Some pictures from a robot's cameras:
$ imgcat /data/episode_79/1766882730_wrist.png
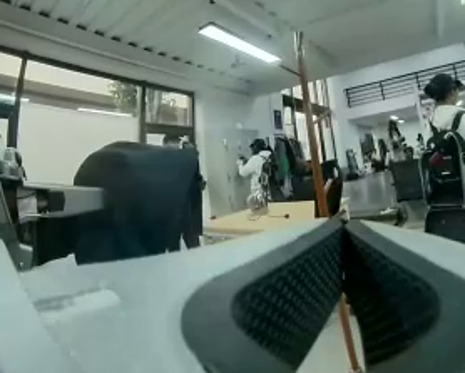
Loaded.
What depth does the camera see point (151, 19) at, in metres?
2.63 metres
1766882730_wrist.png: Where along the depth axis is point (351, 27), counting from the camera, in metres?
2.59 metres
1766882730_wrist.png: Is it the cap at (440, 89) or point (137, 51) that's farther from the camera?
point (137, 51)
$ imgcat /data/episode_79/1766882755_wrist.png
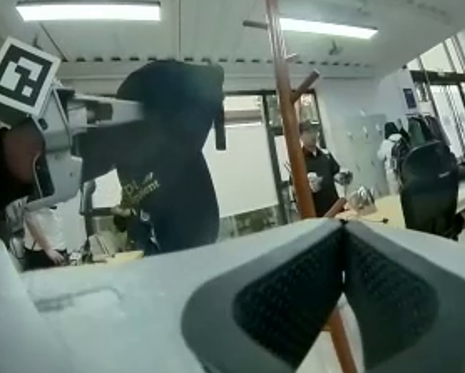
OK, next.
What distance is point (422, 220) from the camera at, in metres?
0.97 metres
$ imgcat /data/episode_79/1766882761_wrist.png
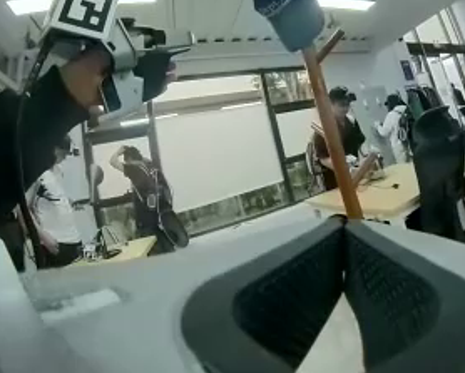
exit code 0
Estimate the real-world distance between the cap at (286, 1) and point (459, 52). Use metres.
5.40 metres
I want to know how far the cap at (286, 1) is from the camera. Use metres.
0.41 metres
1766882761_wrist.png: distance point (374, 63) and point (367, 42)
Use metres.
0.41 metres
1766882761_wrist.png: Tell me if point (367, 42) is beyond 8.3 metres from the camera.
no
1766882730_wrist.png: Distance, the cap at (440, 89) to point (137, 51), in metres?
3.69 metres
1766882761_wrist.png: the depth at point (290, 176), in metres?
3.88 metres
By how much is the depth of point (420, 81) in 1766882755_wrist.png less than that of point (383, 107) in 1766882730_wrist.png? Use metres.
1.42 metres
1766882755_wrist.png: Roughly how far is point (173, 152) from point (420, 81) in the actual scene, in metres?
5.09 metres
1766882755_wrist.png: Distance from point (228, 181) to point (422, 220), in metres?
3.06 metres
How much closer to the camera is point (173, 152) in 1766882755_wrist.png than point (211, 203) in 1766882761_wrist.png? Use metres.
3.52 metres
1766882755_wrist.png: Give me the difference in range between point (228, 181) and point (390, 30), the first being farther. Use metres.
1.39 metres
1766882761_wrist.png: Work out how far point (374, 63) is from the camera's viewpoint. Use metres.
3.64 metres
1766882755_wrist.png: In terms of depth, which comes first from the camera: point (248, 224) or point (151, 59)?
point (151, 59)
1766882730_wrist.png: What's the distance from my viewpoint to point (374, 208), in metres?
3.66 metres
